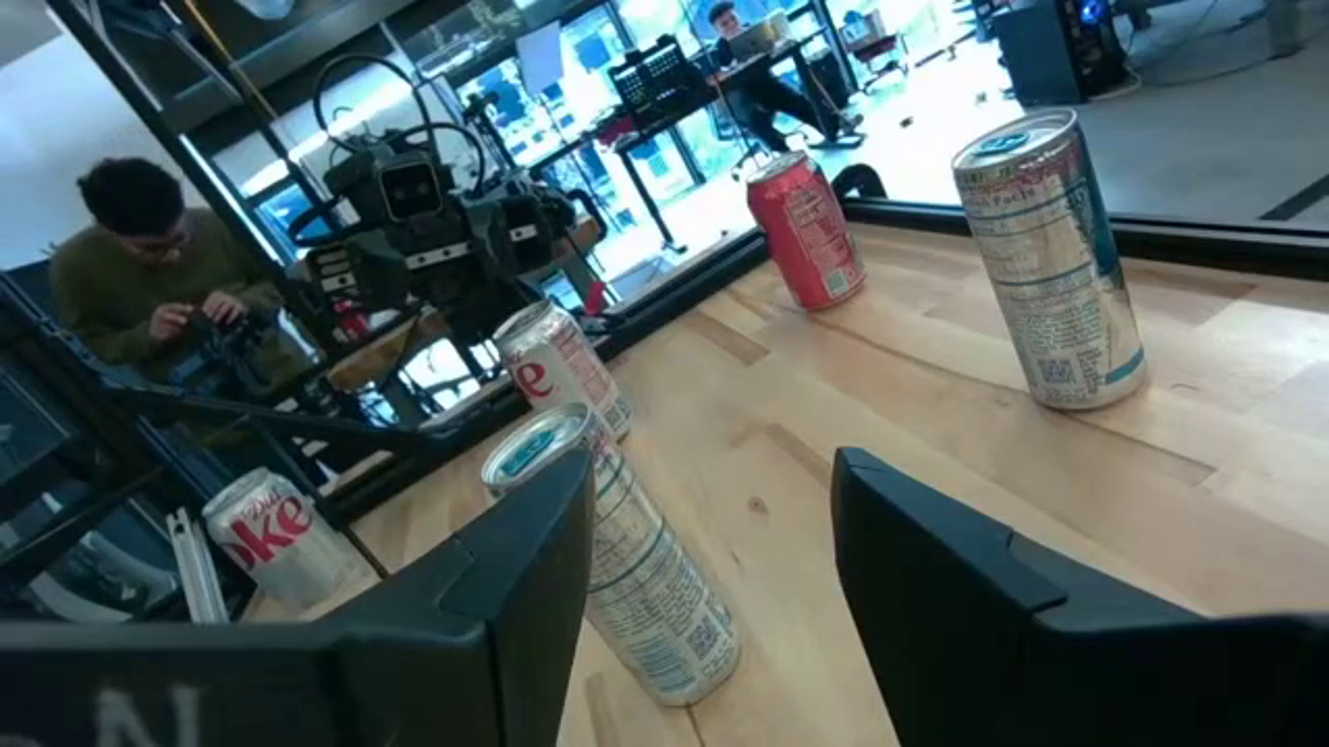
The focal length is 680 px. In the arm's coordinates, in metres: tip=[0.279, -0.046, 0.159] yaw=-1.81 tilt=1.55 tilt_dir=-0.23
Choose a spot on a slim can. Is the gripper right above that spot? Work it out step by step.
Slim can: at (1026, 183)
Going straight down, the gripper lands: below the image
Error right in the image ≈ 0.135 m
Error up in the image ≈ 0.197 m
Image right, in the arm's axes = (cos(yaw), sin(yaw)) = (cos(-1.81), sin(-1.81)) = (-0.237, -0.972)
Image up, in the arm's axes = (-sin(yaw), cos(yaw)) = (0.972, -0.237)
Move = error right * image right + error up * image up = 0.135 * (-0.237, -0.972) + 0.197 * (0.972, -0.237) = (0.159, -0.178) m
Target = tip + move = (0.279, -0.046) + (0.159, -0.178) = (0.438, -0.224) m
Length of the move = sqrt(0.159^2 + (-0.178)^2) = 0.239 m
Lined up (within 0.02 m)? 0.239 >= 0.02, so no
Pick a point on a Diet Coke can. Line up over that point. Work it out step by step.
Diet Coke can: at (551, 362)
Going straight down, the gripper lands: below the image
Error right in the image ≈ -0.146 m
Error up in the image ≈ 0.384 m
Image right, in the arm's axes = (cos(yaw), sin(yaw)) = (cos(-1.81), sin(-1.81)) = (-0.237, -0.972)
Image up, in the arm's axes = (-sin(yaw), cos(yaw)) = (0.972, -0.237)
Move = error right * image right + error up * image up = -0.146 * (-0.237, -0.972) + 0.384 * (0.972, -0.237) = (0.408, 0.051) m
Target = tip + move = (0.279, -0.046) + (0.408, 0.051) = (0.687, 0.005) m
Length of the move = sqrt(0.408^2 + 0.051^2) = 0.411 m
Lined up before moving (within 0.02 m)? 0.411 >= 0.02, so no
